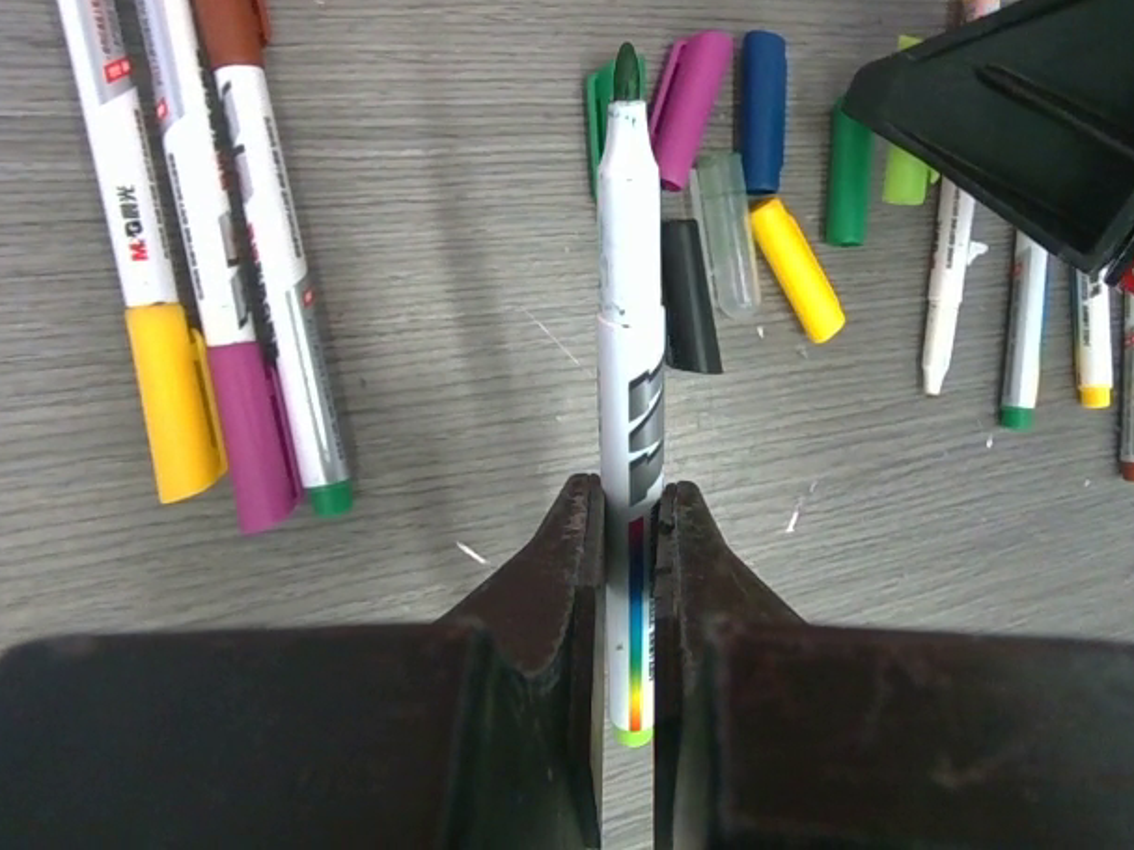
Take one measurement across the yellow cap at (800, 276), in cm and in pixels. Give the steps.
Physical size ≈ 4.3 cm
Endpoints: (759, 202), (833, 336)
Size in pixels = √((833 - 759)² + (336 - 202)²) = 153 px
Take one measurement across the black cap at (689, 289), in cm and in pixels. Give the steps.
Physical size ≈ 4.0 cm
Endpoints: (685, 219), (695, 372)
Size in pixels = √((695 - 685)² + (372 - 219)²) = 153 px
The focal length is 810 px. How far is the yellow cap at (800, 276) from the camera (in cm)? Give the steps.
Distance = focal length · physical size / size in pixels = 810 · 4.3 / 153 = 22.8 cm
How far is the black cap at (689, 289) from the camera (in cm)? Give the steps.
Distance = focal length · physical size / size in pixels = 810 · 4.0 / 153 = 21.2 cm
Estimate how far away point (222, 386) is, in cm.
17.2
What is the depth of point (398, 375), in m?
0.195
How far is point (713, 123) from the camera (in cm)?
22.0
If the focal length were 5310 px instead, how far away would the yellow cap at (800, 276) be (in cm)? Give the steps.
Distance = focal length · physical size / size in pixels = 5310 · 4.3 / 153 = 149.2 cm
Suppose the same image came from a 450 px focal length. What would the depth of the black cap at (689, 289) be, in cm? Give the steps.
Distance = focal length · physical size / size in pixels = 450 · 4.0 / 153 = 11.8 cm
